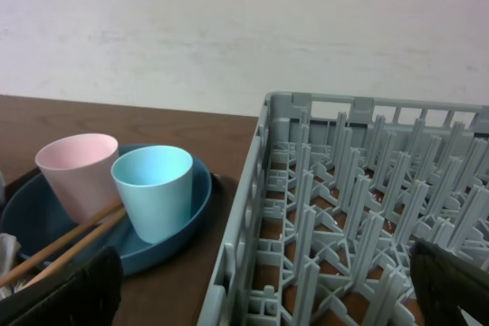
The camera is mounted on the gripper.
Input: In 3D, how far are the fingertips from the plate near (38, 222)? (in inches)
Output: roughly 12.5 inches
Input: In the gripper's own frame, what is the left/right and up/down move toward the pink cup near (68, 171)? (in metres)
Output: Move the gripper 0.181 metres to the left and 0.051 metres down.
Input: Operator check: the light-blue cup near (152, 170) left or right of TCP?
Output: The light-blue cup near (152, 170)? left.
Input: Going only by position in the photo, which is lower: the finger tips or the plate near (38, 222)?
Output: In the photo, the finger tips appear lower than the plate near (38, 222).
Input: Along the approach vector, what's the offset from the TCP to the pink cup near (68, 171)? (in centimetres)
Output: It's 17.3 centimetres.
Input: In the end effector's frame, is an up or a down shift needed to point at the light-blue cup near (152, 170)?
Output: Move the gripper down.
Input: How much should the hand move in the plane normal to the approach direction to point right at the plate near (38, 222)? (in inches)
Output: The alignment correction needed for the plate near (38, 222) in the gripper frame is 9.3 inches to the left and 4.5 inches down.
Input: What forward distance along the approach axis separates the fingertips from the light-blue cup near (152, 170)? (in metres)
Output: About 0.209 metres, forward only.
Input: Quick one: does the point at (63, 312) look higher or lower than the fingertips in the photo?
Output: In the photo, the point at (63, 312) appears lower than the fingertips.
